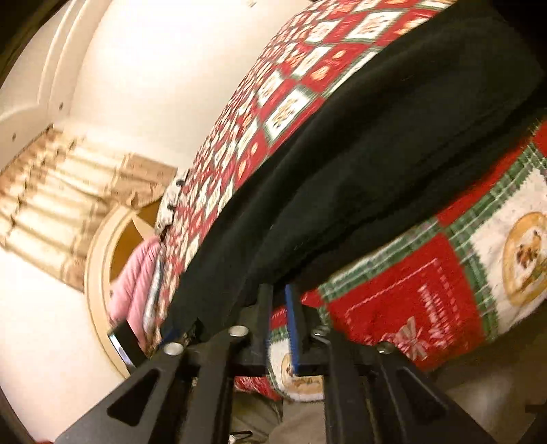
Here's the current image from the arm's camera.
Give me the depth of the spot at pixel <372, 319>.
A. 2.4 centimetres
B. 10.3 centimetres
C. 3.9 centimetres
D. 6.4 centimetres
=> B
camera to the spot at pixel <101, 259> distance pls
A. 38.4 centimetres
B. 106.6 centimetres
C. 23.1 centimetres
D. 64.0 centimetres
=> B
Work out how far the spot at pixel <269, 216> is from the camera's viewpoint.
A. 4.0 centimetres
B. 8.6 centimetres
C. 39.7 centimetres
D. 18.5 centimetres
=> D
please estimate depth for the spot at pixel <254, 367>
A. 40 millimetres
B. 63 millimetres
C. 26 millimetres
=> B
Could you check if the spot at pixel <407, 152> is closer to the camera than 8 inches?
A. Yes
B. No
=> A
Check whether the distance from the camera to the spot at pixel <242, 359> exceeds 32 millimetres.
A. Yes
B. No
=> A
